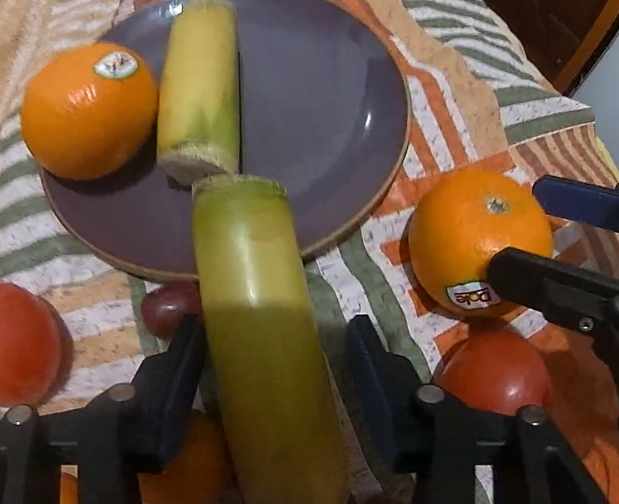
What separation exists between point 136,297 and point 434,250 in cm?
11.7

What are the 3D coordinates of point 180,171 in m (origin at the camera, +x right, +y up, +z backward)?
(-0.052, 0.033, -0.138)

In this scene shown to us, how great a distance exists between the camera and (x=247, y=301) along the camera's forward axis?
0.10m

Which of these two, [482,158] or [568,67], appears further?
[568,67]

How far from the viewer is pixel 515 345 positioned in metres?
0.11

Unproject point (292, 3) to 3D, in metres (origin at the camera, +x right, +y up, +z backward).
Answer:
(-0.007, 0.153, -0.186)

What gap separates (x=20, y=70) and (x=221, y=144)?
20.8cm

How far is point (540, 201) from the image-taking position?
0.474 feet

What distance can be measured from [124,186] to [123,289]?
51 millimetres

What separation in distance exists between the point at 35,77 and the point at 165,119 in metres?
0.07

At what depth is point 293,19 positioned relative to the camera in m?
0.18

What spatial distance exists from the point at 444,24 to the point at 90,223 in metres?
0.28

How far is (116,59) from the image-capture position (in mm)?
119

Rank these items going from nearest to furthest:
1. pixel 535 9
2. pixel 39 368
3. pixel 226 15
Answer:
pixel 39 368 < pixel 226 15 < pixel 535 9

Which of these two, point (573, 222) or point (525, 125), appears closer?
point (573, 222)

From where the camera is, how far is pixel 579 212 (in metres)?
0.13

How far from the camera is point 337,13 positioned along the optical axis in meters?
0.18

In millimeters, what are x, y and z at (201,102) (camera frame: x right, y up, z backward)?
(-44, 61, -135)

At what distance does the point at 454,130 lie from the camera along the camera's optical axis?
18.5 centimetres

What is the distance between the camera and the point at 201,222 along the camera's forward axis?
0.342 ft

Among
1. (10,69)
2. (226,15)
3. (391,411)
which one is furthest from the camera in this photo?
(10,69)

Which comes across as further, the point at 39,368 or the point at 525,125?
the point at 525,125

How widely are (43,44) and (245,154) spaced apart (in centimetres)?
21.3
